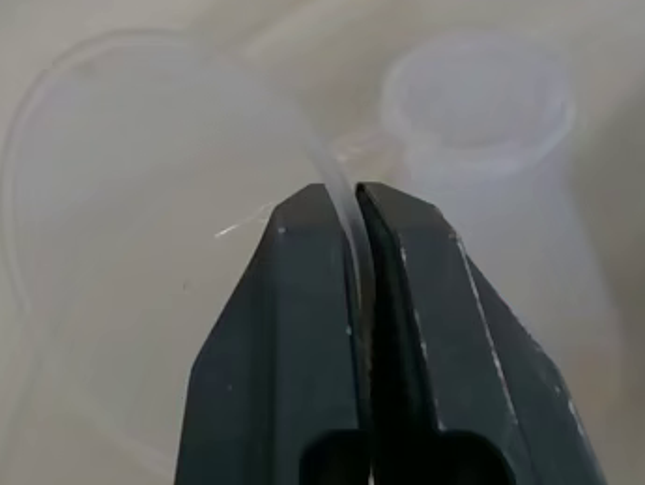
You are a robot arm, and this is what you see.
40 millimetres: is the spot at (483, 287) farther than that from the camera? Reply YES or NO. YES
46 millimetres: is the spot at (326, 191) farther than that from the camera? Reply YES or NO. YES
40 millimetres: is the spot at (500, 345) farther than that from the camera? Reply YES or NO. YES
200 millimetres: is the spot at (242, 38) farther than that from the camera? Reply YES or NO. YES
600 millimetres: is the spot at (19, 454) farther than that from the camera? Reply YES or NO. NO
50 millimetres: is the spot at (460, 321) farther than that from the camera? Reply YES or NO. YES
